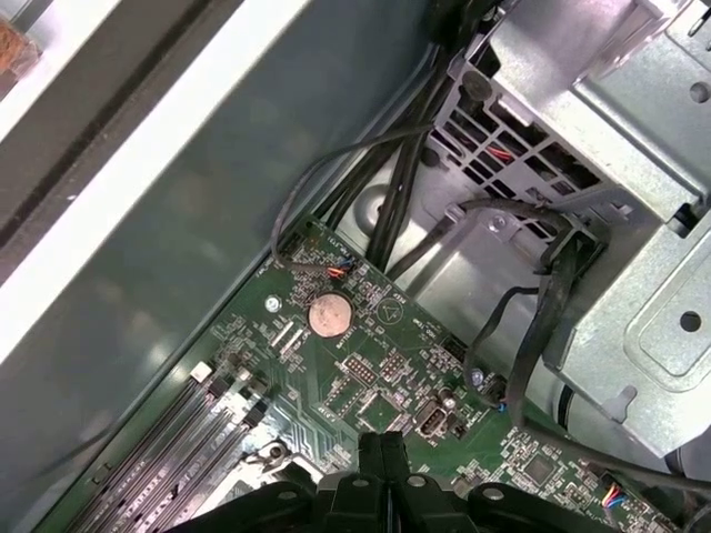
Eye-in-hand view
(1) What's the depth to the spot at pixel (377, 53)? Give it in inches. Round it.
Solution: The picture puts the spot at pixel (377, 53) at a depth of 5 inches.
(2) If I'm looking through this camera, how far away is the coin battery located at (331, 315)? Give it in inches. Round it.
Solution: Along the camera's viewing axis, the coin battery located at (331, 315) is 8 inches out.
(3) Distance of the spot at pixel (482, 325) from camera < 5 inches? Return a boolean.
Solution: false
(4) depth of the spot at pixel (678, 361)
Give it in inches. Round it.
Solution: The spot at pixel (678, 361) is at a depth of 5 inches.
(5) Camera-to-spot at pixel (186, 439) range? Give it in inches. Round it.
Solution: The depth at the spot at pixel (186, 439) is 8 inches.
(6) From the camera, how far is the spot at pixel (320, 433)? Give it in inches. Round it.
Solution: The z-distance from the camera to the spot at pixel (320, 433) is 8 inches.
